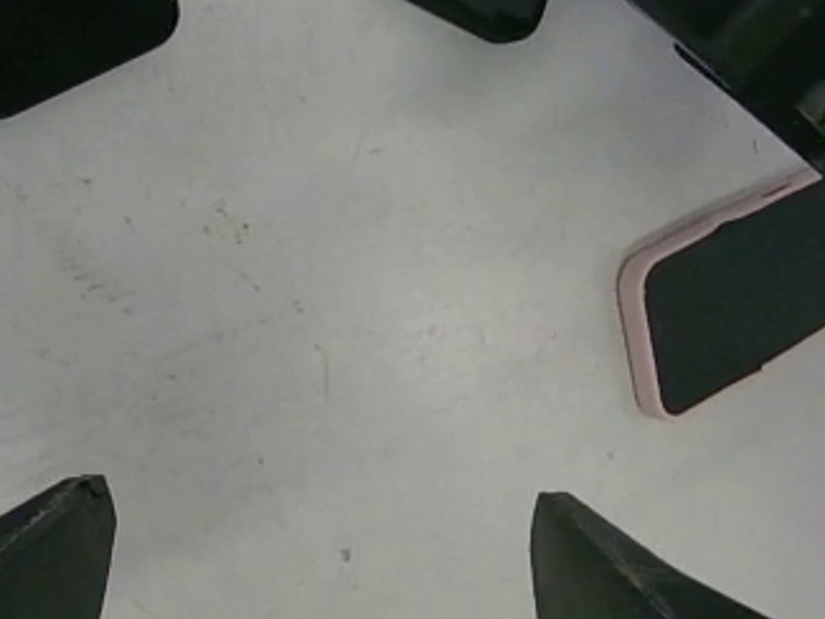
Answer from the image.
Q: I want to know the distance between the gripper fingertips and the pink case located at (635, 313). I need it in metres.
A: Something like 0.287 m.
